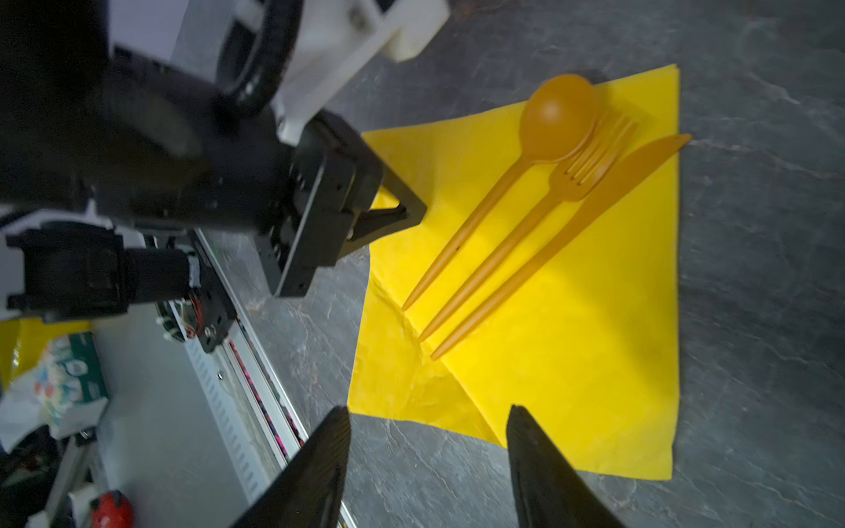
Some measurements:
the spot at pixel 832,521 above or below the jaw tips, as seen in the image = Below.
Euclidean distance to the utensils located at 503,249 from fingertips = 12.0 cm.
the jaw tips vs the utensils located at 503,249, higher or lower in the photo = Lower.
